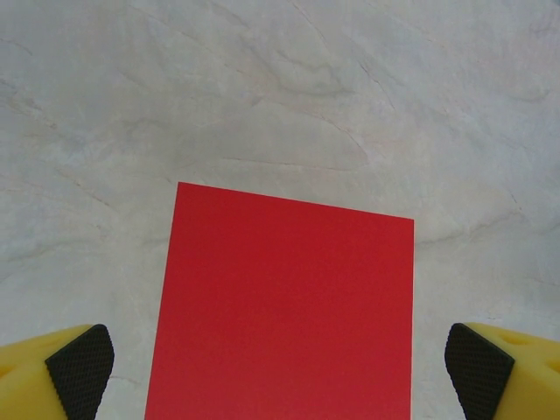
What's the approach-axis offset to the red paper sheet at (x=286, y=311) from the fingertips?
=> about 11.6 centimeters
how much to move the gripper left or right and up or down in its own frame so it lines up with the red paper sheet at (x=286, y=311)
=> right 0.7 centimeters, down 9.5 centimeters
